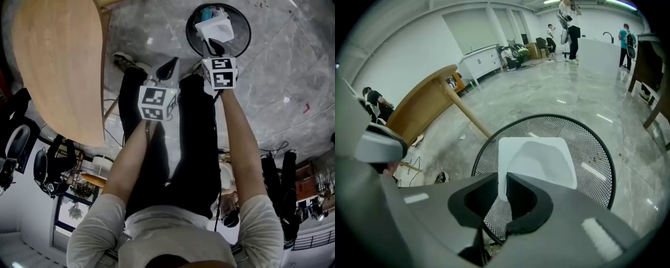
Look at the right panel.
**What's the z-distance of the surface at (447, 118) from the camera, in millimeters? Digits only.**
1152

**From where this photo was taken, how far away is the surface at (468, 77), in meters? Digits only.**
1.796

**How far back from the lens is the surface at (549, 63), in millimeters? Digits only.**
1324

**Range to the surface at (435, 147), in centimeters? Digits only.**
74.6

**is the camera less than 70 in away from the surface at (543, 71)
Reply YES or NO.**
YES

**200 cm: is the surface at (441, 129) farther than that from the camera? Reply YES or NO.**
NO

